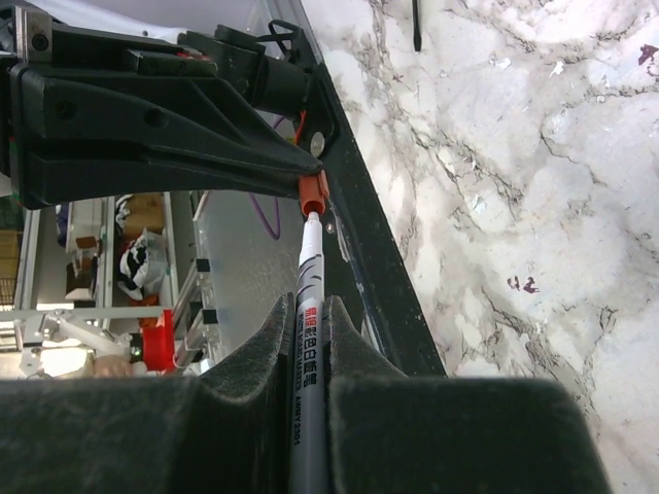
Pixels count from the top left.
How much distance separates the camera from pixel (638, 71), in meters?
Pixel (638, 71) is at a depth of 0.204 meters.

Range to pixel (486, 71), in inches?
Along the camera's viewing axis, pixel (486, 71) is 11.1 inches out.

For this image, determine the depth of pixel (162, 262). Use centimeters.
Pixel (162, 262) is at a depth of 213.1 centimeters.

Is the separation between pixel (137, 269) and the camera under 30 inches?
No.

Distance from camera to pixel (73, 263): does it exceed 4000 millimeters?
No.

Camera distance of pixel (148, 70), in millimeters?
The depth of pixel (148, 70) is 185 millimeters.

